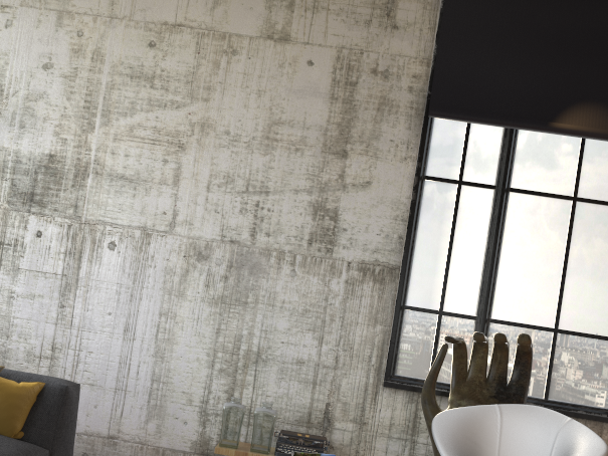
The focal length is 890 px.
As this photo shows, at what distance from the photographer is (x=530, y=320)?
23.0ft

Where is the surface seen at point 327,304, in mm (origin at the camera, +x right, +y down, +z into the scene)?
(178, 599, 6929)

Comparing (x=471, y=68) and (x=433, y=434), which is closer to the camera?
(x=433, y=434)

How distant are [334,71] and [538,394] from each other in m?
2.97

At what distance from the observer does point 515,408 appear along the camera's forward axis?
18.9 feet

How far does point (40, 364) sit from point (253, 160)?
234 cm

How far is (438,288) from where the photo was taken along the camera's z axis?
23.1 ft

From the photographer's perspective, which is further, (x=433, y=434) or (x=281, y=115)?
(x=281, y=115)

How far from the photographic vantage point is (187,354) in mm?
6901

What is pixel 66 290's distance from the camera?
6970 millimetres

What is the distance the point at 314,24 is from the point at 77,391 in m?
3.76

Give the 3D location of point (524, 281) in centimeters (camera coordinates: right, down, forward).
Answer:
(171, 42, 703)

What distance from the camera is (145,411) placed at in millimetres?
6858

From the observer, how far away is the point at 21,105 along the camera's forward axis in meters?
7.14

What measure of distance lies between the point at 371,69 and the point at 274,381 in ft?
8.38

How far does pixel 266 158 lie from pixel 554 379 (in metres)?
2.81

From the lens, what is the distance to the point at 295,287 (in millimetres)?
6949

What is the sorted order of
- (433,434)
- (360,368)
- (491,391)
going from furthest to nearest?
(360,368), (491,391), (433,434)

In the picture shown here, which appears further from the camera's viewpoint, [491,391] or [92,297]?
[92,297]

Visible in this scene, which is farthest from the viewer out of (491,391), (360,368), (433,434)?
(360,368)

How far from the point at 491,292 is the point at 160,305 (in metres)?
2.59

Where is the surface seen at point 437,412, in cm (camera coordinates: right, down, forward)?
(94, 130, 629)

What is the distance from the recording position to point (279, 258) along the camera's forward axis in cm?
697
